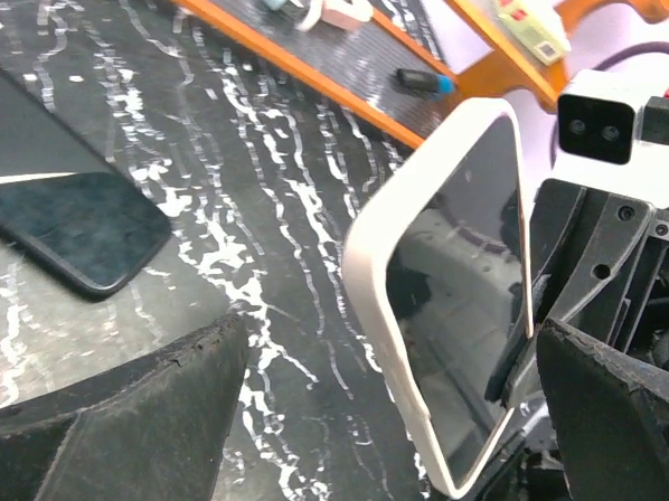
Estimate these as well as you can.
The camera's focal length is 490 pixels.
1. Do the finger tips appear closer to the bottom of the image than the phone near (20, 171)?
Yes.
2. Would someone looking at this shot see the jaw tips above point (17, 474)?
Yes.
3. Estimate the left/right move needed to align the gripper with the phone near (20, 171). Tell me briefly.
From here, 21.2 centimeters to the left.
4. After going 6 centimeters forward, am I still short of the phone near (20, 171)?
yes
